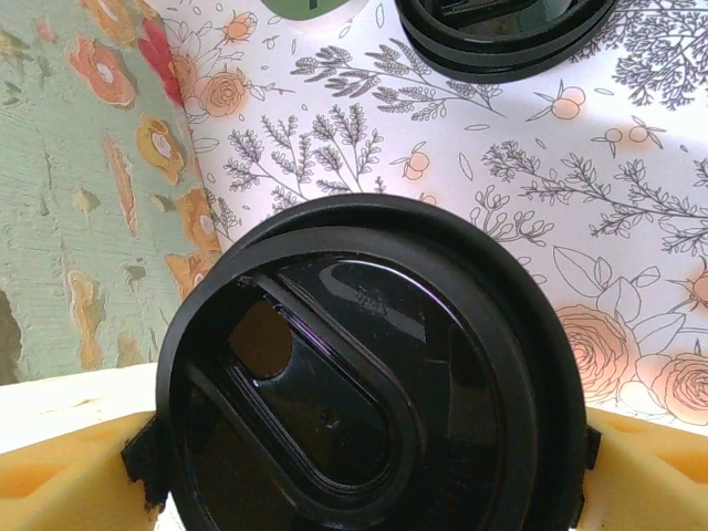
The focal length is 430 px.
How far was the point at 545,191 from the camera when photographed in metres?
0.184

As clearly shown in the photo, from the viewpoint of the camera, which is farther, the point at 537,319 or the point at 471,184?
the point at 471,184

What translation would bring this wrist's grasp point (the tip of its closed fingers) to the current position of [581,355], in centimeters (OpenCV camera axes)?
(8.9, 0.1, 8.0)

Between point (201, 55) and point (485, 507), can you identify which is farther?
point (201, 55)

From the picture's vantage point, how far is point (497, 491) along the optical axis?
0.070 m

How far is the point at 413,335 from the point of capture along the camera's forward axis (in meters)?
0.077

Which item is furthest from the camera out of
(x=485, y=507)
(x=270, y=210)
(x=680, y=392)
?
(x=270, y=210)

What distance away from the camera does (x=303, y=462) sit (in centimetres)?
8.5

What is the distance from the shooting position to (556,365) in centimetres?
7.4

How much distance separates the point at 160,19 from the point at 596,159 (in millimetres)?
257

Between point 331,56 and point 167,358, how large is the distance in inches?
7.34

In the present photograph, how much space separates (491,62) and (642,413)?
147 millimetres

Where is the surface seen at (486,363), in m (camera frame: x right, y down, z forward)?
(0.021, 0.016, 0.070)

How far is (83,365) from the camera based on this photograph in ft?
0.430

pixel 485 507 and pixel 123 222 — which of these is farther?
pixel 123 222

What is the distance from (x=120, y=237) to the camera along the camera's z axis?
16.4cm

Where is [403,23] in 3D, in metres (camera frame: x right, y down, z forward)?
(0.020, -0.107, 0.189)

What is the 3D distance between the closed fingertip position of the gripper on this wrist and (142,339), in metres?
0.104

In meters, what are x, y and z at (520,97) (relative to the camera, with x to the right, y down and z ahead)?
(0.073, -0.074, 0.191)

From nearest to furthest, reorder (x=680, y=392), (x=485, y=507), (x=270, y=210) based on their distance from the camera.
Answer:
(x=485, y=507) < (x=680, y=392) < (x=270, y=210)

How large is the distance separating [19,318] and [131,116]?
0.387 ft

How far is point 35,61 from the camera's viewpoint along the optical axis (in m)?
0.156

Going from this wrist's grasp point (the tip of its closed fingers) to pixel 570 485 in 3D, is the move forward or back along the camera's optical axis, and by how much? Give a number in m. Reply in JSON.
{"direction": "back", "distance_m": 0.021}

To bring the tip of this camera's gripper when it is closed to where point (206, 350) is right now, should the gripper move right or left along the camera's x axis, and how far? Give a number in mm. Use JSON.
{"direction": "left", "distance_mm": 33}

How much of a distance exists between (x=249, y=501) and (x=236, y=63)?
0.746 feet

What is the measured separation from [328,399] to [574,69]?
180mm

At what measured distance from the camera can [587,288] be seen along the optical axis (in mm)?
175
